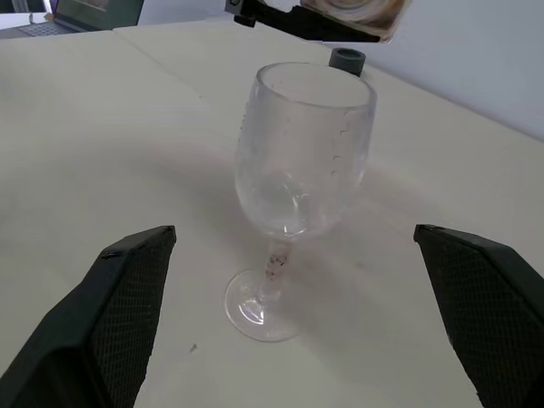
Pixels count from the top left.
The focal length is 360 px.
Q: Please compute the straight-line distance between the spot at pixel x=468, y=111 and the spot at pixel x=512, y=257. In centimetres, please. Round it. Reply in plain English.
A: distance from the spot at pixel x=468, y=111 to the spot at pixel x=512, y=257 is roughly 67 centimetres
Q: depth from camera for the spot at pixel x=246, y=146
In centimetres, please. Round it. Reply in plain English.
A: The spot at pixel x=246, y=146 lies at roughly 18 centimetres from the camera.
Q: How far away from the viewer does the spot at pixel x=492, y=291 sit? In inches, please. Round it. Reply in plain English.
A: The range from the camera to the spot at pixel x=492, y=291 is 3 inches.
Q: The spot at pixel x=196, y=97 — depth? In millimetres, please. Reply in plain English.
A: From the viewpoint of this photo, the spot at pixel x=196, y=97 is 524 millimetres away.
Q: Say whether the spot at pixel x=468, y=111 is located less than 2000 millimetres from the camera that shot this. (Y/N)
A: Y
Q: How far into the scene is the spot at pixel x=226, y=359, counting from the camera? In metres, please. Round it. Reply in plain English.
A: The distance from the camera to the spot at pixel x=226, y=359 is 0.24 metres.
